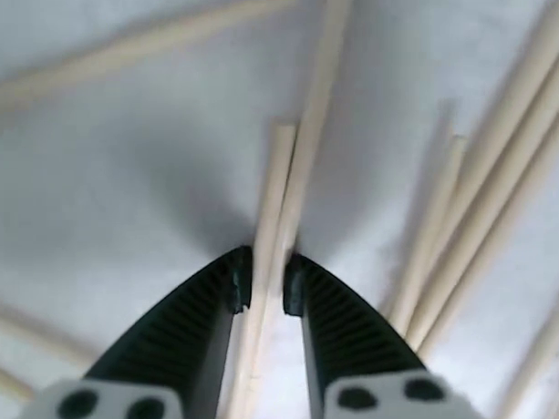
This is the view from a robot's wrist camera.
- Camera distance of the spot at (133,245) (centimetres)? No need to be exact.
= 11
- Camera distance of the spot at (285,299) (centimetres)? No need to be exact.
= 12
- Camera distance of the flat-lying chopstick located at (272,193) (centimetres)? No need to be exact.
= 11
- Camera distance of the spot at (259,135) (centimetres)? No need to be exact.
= 10
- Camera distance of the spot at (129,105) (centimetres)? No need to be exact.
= 10
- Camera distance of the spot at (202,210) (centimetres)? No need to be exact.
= 11
